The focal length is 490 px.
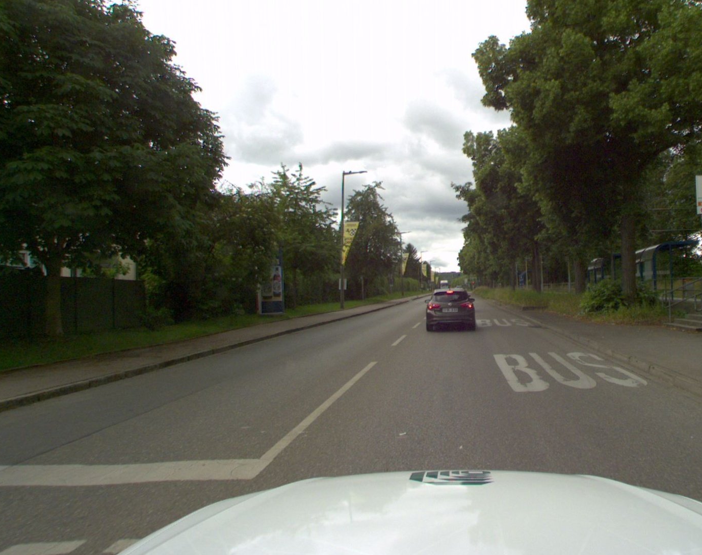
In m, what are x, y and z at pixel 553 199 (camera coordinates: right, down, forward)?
(7.73, -2.93, 17.75)

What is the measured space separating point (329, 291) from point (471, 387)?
139 ft

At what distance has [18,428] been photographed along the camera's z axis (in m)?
7.15

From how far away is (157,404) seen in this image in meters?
7.95

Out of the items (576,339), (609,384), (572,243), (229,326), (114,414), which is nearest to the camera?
(609,384)

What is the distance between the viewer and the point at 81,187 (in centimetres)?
1376

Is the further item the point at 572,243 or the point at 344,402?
the point at 572,243

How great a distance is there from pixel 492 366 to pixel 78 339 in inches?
490

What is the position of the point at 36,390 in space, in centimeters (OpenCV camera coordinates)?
(-495, 182, 913)

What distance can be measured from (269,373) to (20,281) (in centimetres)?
1066

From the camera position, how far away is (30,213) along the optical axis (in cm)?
1515

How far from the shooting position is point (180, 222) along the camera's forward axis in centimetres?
1430

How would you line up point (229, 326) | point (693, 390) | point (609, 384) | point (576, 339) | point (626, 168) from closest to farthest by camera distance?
point (693, 390) < point (609, 384) < point (576, 339) < point (626, 168) < point (229, 326)

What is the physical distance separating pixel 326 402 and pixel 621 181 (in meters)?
16.4

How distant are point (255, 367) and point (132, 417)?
4177 millimetres

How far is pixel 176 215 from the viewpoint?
46.7 ft

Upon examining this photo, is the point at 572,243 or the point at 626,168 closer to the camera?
the point at 626,168

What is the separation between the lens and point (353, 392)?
7496 millimetres

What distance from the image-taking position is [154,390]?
9257 mm

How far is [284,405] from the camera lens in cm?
709

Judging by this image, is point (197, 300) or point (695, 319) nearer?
point (695, 319)

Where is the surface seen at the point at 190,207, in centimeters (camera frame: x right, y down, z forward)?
(-559, -248, 1940)

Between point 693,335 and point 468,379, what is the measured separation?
25.0 feet
